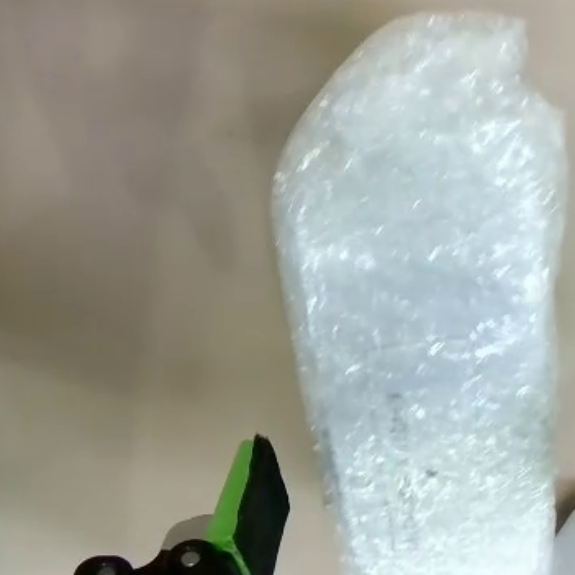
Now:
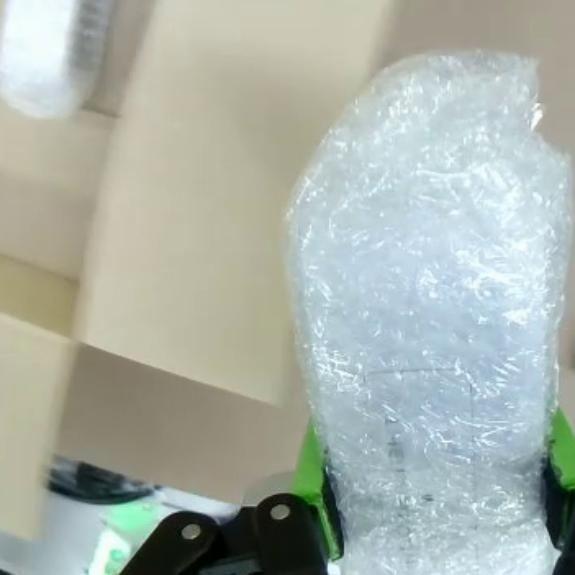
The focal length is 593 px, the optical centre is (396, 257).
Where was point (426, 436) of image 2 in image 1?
moved
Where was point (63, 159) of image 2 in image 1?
out of view
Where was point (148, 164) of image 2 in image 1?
out of view
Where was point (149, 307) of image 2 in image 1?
out of view
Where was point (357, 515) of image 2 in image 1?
moved
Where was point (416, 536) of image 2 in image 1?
moved
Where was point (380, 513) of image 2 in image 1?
moved
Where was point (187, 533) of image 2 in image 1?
on the gripper
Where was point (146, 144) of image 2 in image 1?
out of view
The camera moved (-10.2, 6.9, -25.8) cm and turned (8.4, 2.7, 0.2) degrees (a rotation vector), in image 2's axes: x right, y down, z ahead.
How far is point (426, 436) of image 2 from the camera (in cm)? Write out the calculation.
Match in image 1: it moved, so can't triangulate
Estimated depth ≈ 11.6 cm
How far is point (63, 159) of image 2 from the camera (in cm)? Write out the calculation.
Match in image 1: out of view, so can't triangulate
Estimated depth ≈ 37.7 cm
